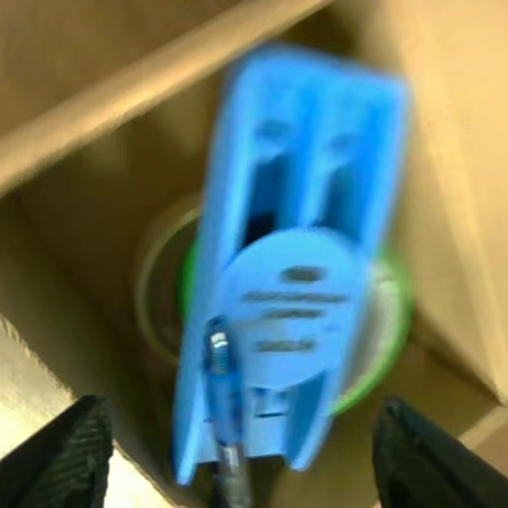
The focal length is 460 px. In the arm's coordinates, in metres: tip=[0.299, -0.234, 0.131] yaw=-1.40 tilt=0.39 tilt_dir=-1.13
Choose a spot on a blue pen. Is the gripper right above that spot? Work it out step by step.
Blue pen: pixel (223, 371)
Going straight down, the gripper lands at: (137, 228)
Error right in the picture ≈ 0.011 m
Error up in the picture ≈ -0.020 m
Picture right, in the arm's axes = (cos(yaw), sin(yaw)) = (cos(-1.40), sin(-1.40)) = (0.170, -0.985)
Picture up, in the arm's axes = (-sin(yaw), cos(yaw)) = (0.985, 0.170)
Move = error right × picture right + error up × picture up = 0.011 × (0.170, -0.985) + (-0.020) × (0.985, 0.170) = (-0.018, -0.014) m
Target = tip + move = (0.299, -0.234) + (-0.018, -0.014) = (0.281, -0.248) m
Distance to move = √((-0.018)² + (-0.014)²) = 0.023 m
Lined up (within 0.02 m)? 0.023 ≥ 0.02, so no
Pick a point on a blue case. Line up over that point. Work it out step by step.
Blue case: pixel (311, 124)
Going straight down, the gripper lands at: (137, 228)
Error right in the picture ≈ 0.040 m
Error up in the picture ≈ 0.054 m
Picture right, in the arm's axes = (cos(yaw), sin(yaw)) = (cos(-1.40), sin(-1.40)) = (0.170, -0.985)
Picture up, in the arm's axes = (-sin(yaw), cos(yaw)) = (0.985, 0.170)
Move = error right × picture right + error up × picture up = 0.040 × (0.170, -0.985) + 0.054 × (0.985, 0.170) = (0.060, -0.030) m
Target = tip + move = (0.299, -0.234) + (0.060, -0.030) = (0.359, -0.264) m
Distance to move = √(0.060² + (-0.030)²) = 0.067 m
Lined up before the move (within 0.02 m)? 0.067 ≥ 0.02, so no
